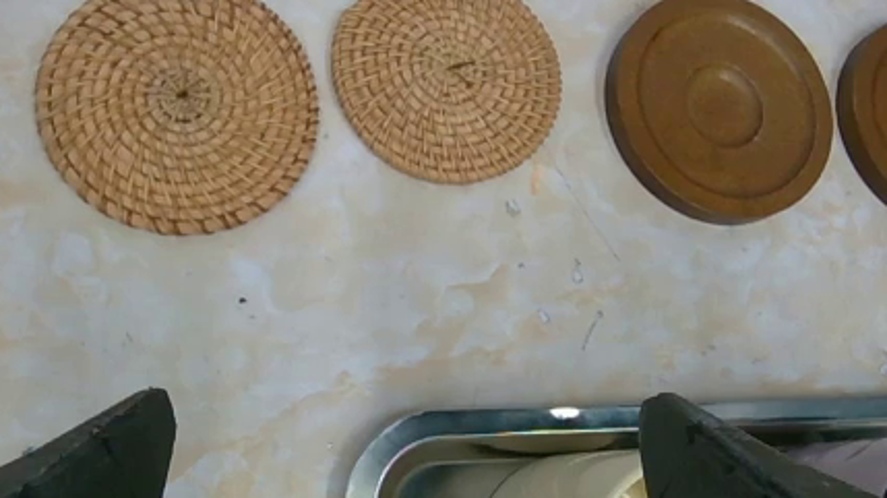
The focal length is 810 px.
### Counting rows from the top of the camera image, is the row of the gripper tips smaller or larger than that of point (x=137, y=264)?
larger

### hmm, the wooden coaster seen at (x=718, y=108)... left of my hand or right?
right

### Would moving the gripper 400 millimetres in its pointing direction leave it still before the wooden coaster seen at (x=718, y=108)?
no

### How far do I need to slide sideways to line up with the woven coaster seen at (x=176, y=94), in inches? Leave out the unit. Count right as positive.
-3.6

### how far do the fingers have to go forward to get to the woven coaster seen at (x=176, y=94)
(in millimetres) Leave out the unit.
184

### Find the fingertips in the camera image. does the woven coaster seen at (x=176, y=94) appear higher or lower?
higher

